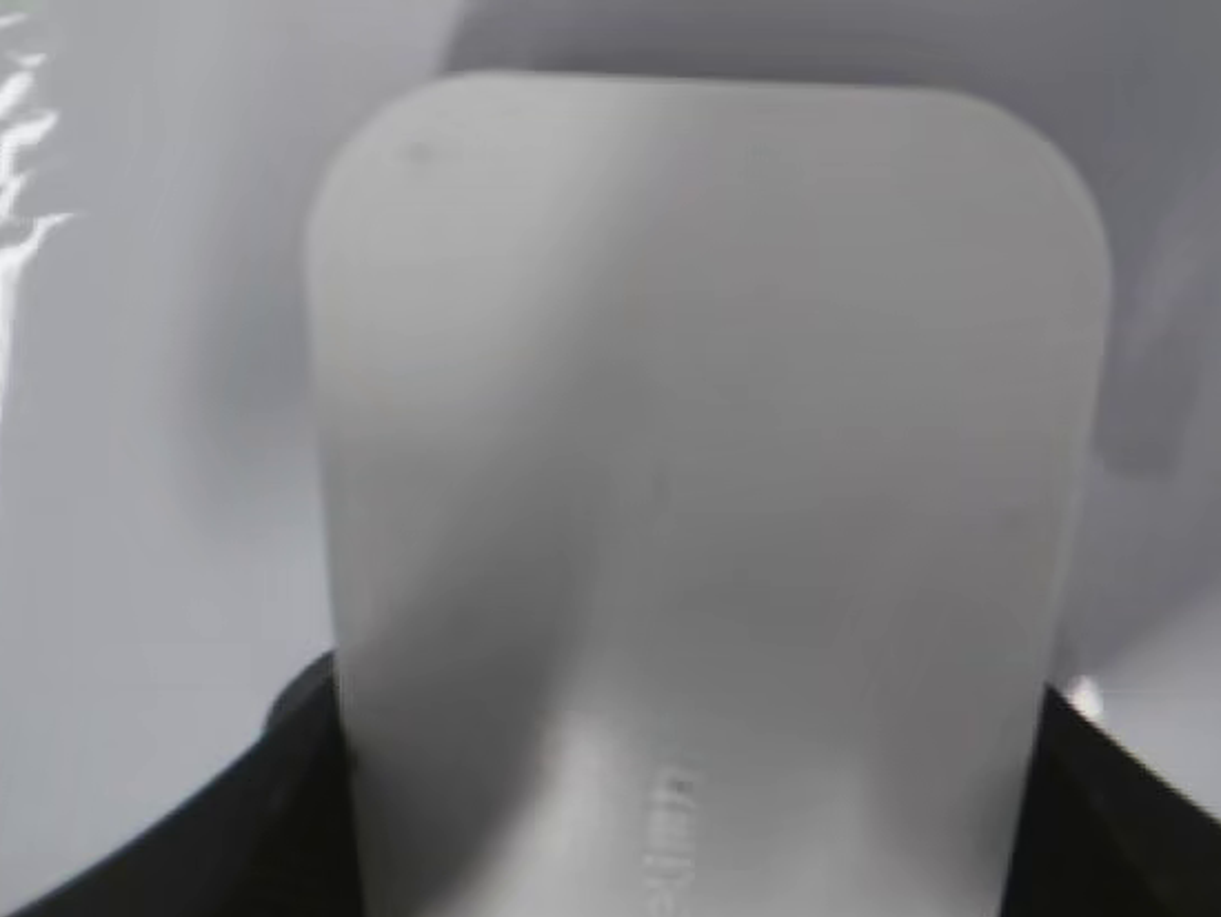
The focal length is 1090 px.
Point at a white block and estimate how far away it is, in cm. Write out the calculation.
Position in the image: (700, 509)
Edges: (331, 569), (1062, 569)
Span in the image = 1062 - 331 = 731 px
Physical span ≈ 6.5 cm
Depth = focal length * physical span / span in the image = 1090 * 6.5 / 731 = 9.7 cm
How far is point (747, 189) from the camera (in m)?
0.09
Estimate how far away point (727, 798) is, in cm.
10.3
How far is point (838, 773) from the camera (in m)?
0.10
